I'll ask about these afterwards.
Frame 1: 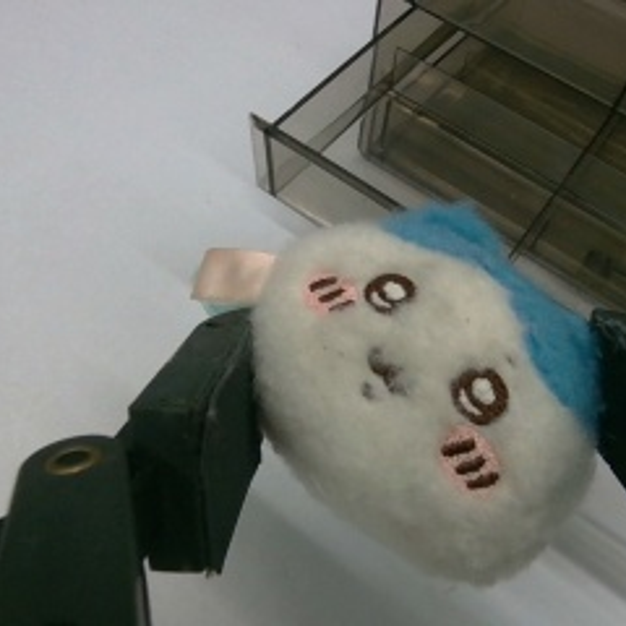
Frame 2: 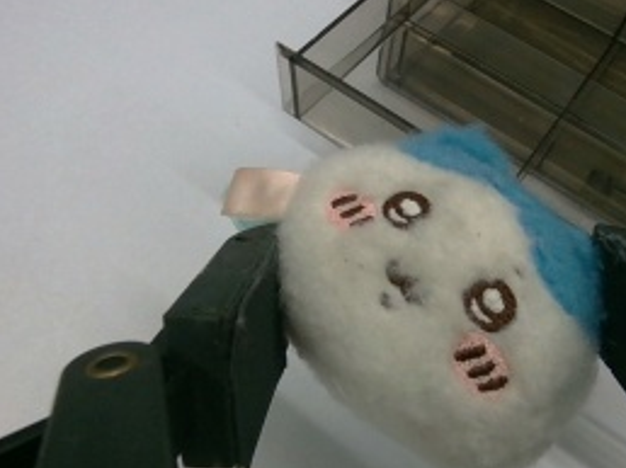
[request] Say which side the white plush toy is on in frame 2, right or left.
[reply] Right
